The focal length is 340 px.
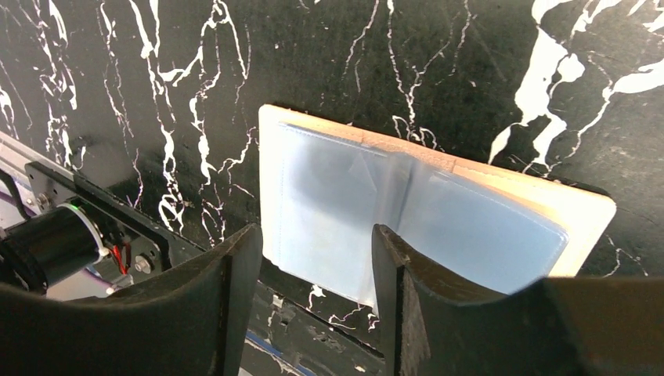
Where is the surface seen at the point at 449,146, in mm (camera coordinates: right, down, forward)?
(50, -19, 144)

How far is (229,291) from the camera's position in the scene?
0.327ft

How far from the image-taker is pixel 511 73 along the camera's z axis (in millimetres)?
123

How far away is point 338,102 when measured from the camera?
159 mm

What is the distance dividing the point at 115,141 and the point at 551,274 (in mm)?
295

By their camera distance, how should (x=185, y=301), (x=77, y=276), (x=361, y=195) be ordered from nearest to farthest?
(x=185, y=301) < (x=361, y=195) < (x=77, y=276)

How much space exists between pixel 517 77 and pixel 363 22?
64mm

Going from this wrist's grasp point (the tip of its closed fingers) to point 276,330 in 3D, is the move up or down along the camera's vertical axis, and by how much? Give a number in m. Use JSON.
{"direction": "down", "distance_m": 0.092}

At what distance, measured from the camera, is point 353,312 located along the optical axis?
21.5 centimetres

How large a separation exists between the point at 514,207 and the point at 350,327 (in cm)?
13.5

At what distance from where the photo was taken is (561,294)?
0.034 metres

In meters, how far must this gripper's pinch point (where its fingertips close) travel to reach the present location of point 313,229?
0.043

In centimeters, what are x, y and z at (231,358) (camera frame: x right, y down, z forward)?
(-3.1, 5.0, 10.2)

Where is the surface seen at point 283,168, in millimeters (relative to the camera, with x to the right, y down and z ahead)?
(-27, -13, 187)

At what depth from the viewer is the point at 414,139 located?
5.90 inches

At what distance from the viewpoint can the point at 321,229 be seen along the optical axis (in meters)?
0.190

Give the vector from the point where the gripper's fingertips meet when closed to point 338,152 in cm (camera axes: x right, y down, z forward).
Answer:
(1.1, -3.7, 1.5)

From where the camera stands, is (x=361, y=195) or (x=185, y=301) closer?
(x=185, y=301)

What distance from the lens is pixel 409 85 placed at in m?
0.141

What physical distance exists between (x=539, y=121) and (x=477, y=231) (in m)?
0.050

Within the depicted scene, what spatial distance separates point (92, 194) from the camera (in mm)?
317

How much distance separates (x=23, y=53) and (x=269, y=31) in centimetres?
24.6

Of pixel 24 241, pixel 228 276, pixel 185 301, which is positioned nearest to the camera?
pixel 185 301

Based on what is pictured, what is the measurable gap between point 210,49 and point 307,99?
0.064 m

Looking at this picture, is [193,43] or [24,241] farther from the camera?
[24,241]

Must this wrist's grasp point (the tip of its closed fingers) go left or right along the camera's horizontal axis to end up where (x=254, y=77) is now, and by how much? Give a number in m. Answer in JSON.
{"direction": "left", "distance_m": 0.033}

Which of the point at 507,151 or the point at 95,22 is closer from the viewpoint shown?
the point at 507,151
